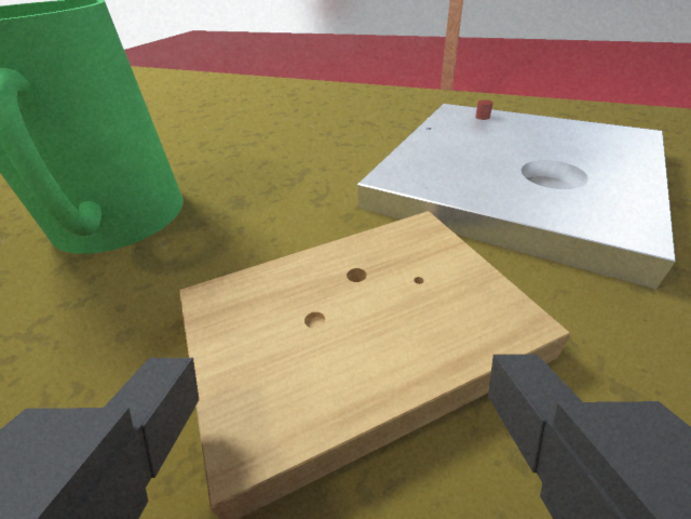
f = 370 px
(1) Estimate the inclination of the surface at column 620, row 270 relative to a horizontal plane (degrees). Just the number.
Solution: 90
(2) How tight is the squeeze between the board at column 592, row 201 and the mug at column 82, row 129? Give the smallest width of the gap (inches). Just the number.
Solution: 4.6
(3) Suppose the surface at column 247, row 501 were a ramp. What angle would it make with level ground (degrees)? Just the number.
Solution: 90
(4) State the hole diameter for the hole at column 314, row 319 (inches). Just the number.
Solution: 0.3
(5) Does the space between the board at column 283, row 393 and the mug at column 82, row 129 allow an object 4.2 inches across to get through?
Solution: No
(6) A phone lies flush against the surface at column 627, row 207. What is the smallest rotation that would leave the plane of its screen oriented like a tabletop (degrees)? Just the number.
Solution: 0
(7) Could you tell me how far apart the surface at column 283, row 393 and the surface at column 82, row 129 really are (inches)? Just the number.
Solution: 6.3
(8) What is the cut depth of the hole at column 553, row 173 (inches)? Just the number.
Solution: 0.5
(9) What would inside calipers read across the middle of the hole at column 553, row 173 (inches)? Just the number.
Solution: 1.4
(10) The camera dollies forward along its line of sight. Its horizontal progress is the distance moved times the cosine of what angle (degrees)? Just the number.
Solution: 41
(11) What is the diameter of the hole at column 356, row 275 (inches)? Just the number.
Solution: 0.4
